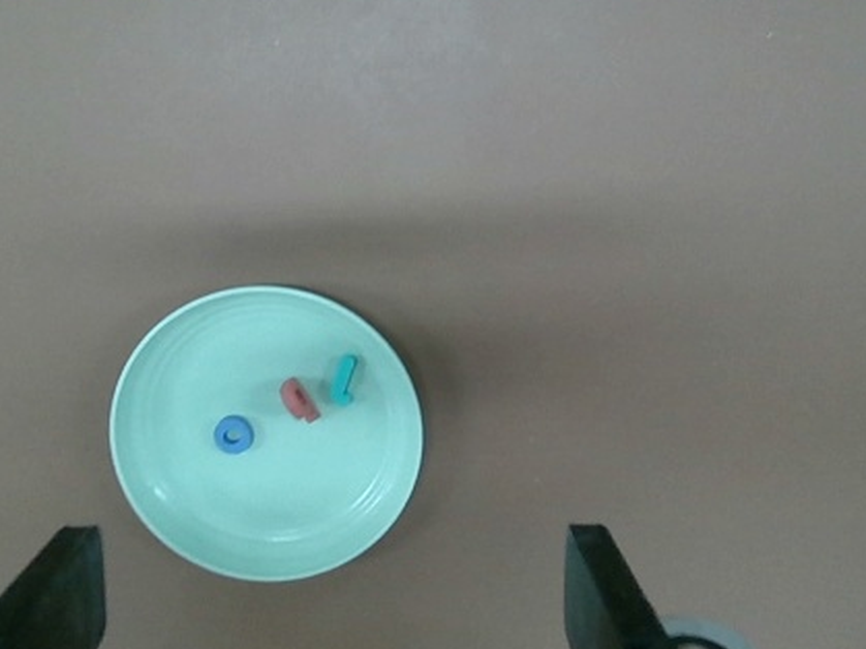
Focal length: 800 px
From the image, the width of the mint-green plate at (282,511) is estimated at 19.5 cm.
